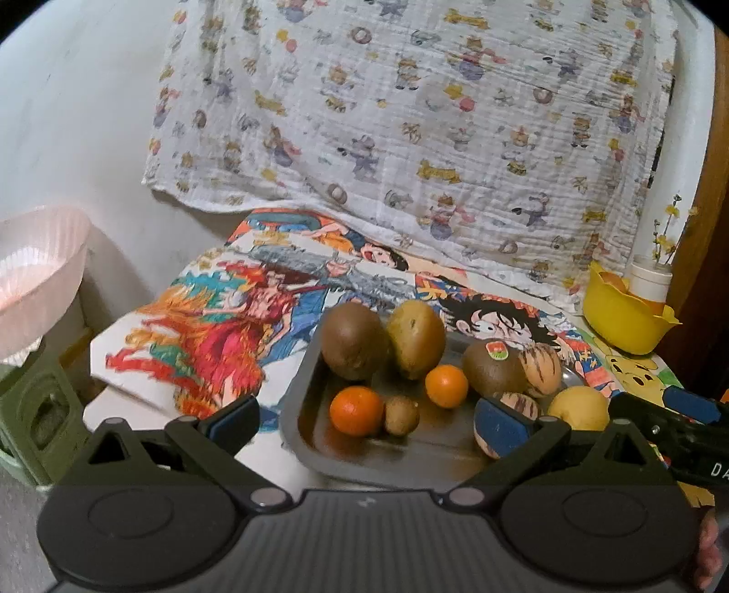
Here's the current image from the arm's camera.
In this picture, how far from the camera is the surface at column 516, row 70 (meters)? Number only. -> 0.409
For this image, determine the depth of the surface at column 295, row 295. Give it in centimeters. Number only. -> 34.2
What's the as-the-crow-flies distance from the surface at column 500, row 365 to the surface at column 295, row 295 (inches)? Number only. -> 8.3
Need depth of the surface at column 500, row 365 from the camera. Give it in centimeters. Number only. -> 27.0
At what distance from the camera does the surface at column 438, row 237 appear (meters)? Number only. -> 0.559
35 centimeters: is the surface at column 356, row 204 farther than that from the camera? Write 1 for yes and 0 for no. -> 1
